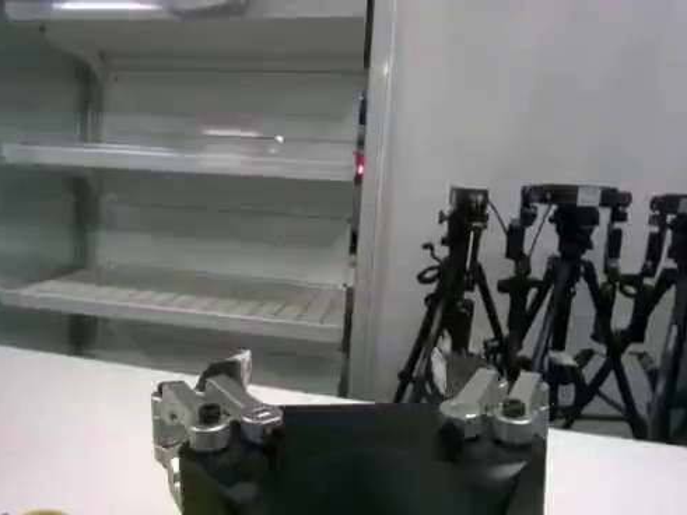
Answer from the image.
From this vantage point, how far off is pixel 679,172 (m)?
1.415 m or so.
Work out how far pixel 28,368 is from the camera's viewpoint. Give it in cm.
About 58.8 cm.
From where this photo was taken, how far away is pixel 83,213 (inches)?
Its depth is about 58.2 in.
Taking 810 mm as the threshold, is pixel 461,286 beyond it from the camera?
yes
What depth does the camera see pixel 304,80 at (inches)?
The camera is 54.6 in from pixel 304,80.
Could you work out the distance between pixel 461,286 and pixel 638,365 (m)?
It's about 0.705 m.
